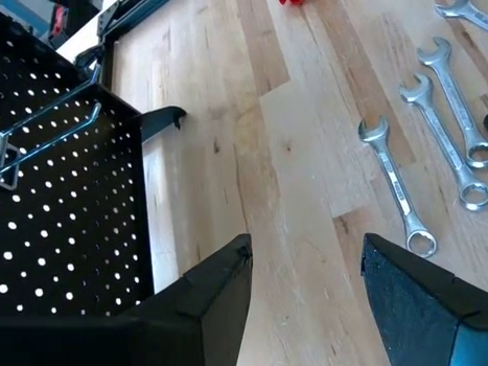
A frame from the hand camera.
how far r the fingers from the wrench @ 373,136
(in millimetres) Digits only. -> 232
